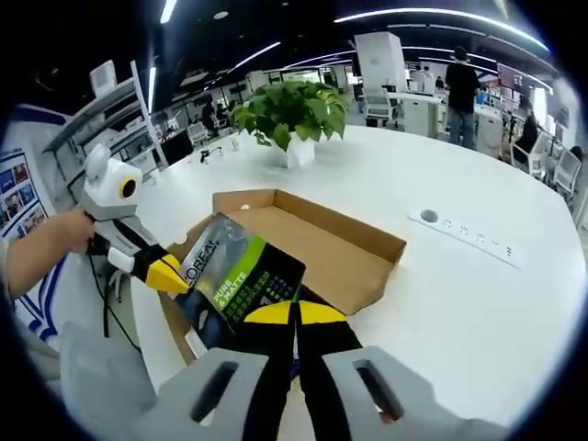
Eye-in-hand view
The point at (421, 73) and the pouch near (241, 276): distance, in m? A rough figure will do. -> 5.67 m
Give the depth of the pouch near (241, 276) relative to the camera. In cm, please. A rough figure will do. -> 16 cm
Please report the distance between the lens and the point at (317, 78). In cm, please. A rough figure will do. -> 491 cm
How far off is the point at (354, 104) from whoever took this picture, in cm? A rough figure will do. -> 407 cm
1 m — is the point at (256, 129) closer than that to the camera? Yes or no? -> yes
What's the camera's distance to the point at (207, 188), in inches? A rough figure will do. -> 27 in
